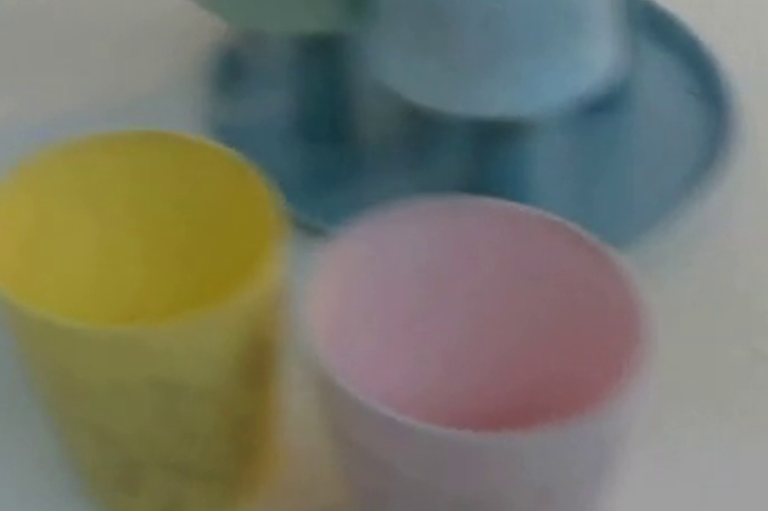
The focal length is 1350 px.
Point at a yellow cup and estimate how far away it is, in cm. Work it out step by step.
Pixel: (126, 245)
Edge pixels: (7, 320), (282, 336)
Size in pixels = √((282 − 7)² + (336 − 320)²) = 275 px
True size ≈ 7.1 cm
Distance = focal length × true size / size in pixels = 1350 × 7.1 / 275 = 34.9 cm
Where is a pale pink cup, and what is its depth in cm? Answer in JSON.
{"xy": [475, 328], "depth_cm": 35.2}
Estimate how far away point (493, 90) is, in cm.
40.2
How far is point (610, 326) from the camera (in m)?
0.322
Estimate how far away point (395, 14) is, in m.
0.406
